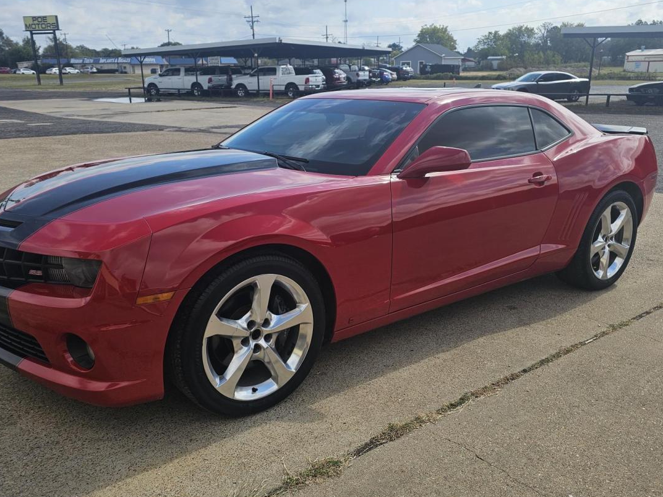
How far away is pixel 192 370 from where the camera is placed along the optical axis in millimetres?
2747

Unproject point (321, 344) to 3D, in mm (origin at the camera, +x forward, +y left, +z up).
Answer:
(3238, 52, -486)

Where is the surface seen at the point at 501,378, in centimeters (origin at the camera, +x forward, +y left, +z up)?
(343, -91, -69)

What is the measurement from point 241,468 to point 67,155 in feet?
35.7

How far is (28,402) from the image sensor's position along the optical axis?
3.06m

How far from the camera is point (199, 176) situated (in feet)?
10.6

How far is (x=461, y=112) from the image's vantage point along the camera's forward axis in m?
4.00

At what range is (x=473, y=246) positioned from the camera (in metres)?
3.86

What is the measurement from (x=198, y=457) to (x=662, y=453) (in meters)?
1.98

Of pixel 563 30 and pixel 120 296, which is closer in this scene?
pixel 120 296

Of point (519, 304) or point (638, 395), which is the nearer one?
point (638, 395)

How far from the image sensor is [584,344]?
12.8ft

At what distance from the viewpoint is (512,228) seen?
13.4ft

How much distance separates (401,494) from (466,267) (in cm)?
176

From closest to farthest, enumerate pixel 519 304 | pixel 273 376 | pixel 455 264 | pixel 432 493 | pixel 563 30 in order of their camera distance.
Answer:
pixel 432 493
pixel 273 376
pixel 455 264
pixel 519 304
pixel 563 30

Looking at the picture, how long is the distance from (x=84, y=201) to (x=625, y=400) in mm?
2788

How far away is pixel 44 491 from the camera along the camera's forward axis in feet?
7.96

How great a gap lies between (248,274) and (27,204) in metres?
1.13

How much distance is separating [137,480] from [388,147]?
6.99 ft

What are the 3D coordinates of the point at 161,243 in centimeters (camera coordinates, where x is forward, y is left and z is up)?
(262, 70, 2)

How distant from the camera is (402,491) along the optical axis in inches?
96.5

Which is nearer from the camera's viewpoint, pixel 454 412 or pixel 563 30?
pixel 454 412

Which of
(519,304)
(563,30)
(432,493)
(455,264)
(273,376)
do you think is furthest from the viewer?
(563,30)
